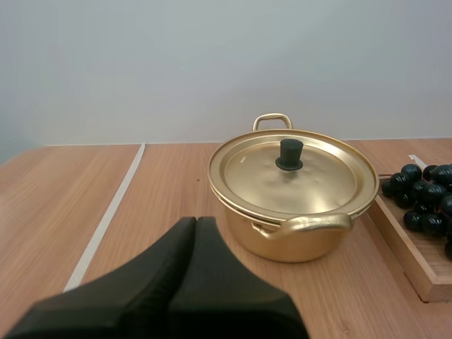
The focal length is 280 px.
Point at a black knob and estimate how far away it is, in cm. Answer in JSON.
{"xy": [289, 153], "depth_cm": 27.0}
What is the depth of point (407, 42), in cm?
41.3
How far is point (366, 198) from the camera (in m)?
0.24
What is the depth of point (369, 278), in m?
0.26
